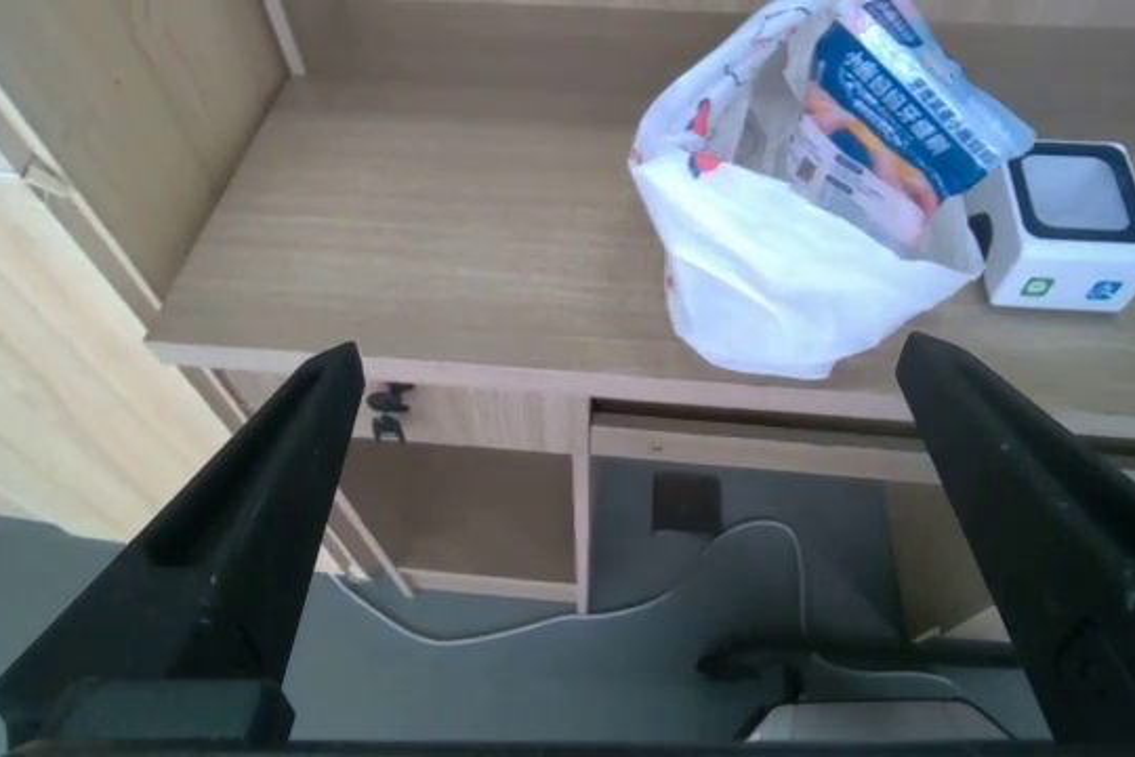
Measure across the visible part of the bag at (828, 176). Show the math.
Real size ≈ 21.8 cm
Edge pixels: (669, 311), (957, 68)
Size in pixels = sqrt((957 - 669)^2 + (311 - 68)^2) = 377 px
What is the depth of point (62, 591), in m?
1.162
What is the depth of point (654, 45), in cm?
69.9
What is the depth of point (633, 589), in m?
1.103
